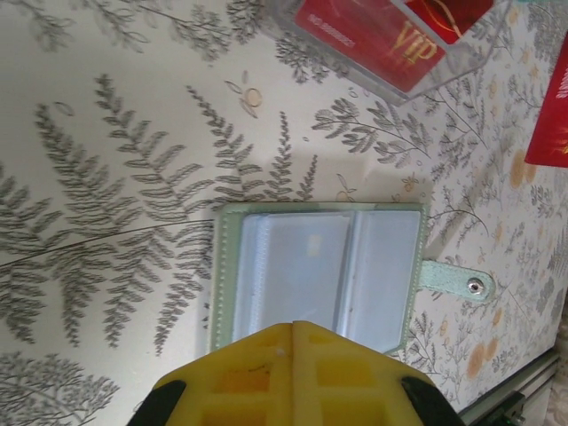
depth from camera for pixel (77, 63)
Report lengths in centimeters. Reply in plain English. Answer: Maybe 10.3 cm.
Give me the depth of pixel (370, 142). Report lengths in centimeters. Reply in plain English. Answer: Its depth is about 19.4 cm.
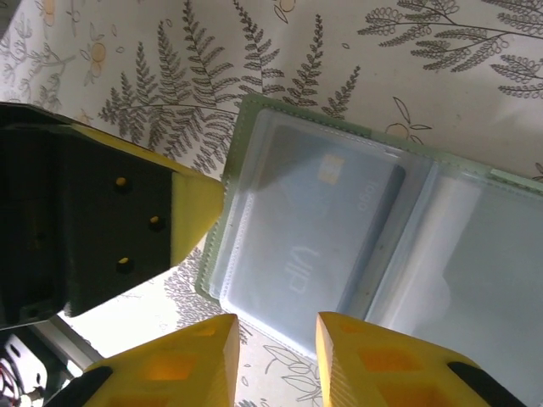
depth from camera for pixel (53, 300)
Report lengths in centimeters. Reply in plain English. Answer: Maybe 10.6 cm.
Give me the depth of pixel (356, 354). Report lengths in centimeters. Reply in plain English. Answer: Its depth is about 6.8 cm.
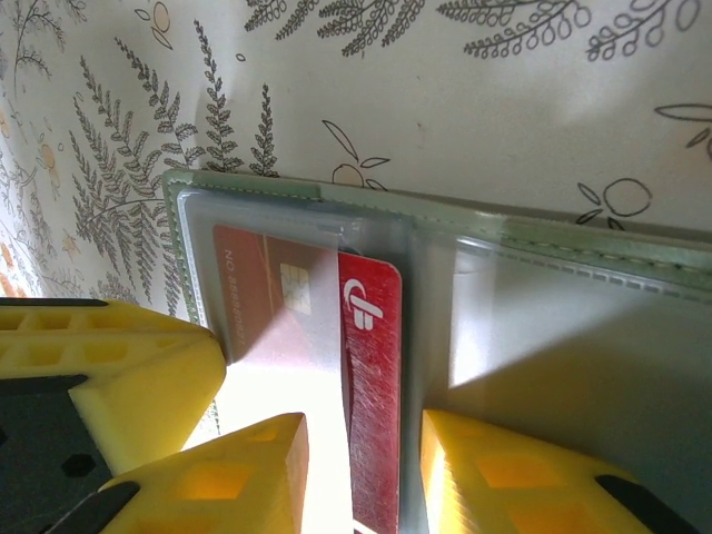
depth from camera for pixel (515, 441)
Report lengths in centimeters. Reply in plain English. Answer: Maybe 7.4 cm.
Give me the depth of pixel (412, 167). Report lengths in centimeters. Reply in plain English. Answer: Its depth is about 8.2 cm.
